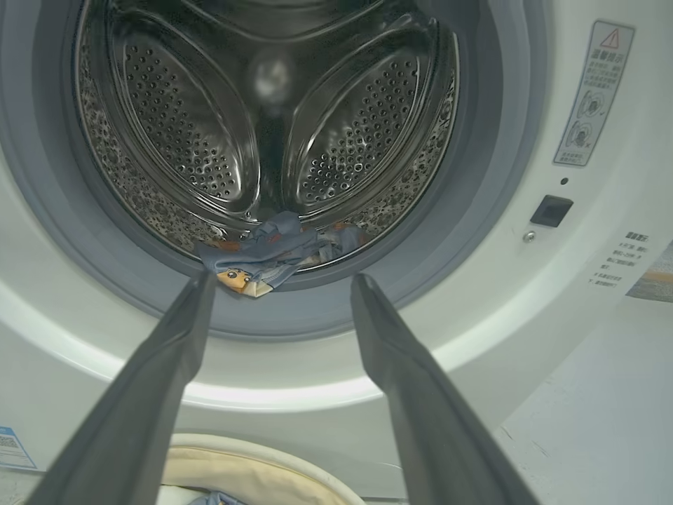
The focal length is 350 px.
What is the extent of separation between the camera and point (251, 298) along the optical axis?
0.337m

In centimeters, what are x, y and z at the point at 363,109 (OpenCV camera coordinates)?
(4.1, -22.6, 54.8)

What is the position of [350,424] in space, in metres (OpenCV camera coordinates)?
(0.014, 0.186, 0.379)

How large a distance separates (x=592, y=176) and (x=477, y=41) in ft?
0.410

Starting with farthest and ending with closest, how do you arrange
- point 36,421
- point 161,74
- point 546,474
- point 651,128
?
point 546,474 → point 161,74 → point 36,421 → point 651,128

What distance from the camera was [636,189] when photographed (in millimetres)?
243

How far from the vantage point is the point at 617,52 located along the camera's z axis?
0.204m

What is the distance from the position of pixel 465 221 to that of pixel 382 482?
0.415 m

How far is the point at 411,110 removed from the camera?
0.549 m

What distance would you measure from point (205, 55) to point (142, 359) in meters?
0.519

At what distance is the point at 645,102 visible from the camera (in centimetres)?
21.7

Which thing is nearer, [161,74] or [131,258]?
[131,258]

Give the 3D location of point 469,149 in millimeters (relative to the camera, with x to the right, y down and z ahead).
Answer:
(93, -73, 254)

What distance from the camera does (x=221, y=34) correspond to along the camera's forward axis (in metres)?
0.452

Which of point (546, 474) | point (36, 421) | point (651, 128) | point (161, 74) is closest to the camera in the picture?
point (651, 128)

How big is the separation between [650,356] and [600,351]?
0.572 feet

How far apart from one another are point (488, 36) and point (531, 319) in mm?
220

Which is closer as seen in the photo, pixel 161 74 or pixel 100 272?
pixel 100 272

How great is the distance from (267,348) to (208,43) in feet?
1.397

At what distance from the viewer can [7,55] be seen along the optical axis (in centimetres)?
15.6

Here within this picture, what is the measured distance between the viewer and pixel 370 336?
0.284 feet

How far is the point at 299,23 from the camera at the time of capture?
0.458m

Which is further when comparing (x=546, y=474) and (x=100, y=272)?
(x=546, y=474)
